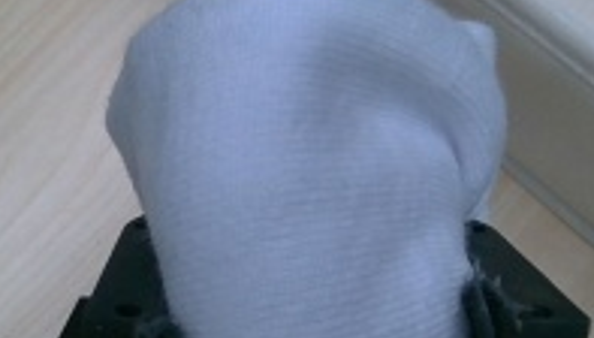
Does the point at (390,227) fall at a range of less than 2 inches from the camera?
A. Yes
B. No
B.
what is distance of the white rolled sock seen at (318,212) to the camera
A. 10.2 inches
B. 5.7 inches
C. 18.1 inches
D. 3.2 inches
D.
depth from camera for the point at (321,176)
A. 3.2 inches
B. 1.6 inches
A.
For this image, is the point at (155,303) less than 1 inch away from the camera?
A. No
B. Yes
A.
